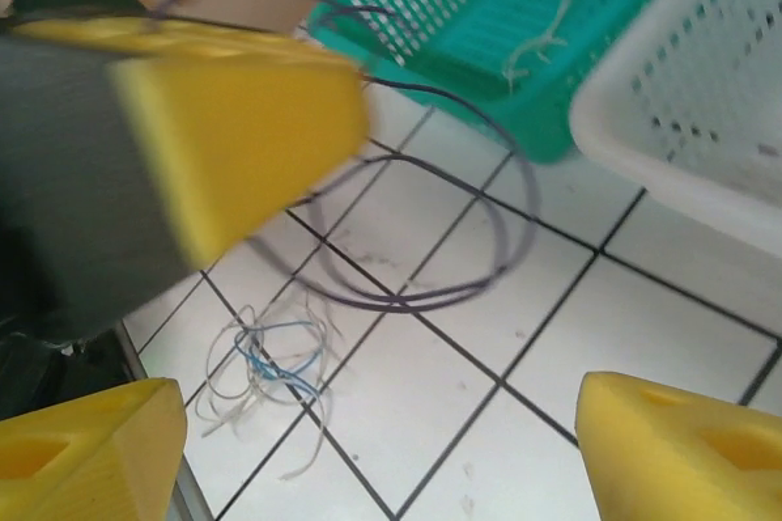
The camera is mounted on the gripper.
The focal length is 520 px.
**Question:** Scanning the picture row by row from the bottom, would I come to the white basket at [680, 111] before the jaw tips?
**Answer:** no

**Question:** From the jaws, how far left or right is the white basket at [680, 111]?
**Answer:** 0.172 m right

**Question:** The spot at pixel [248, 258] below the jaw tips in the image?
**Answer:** no

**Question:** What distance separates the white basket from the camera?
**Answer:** 0.287 m

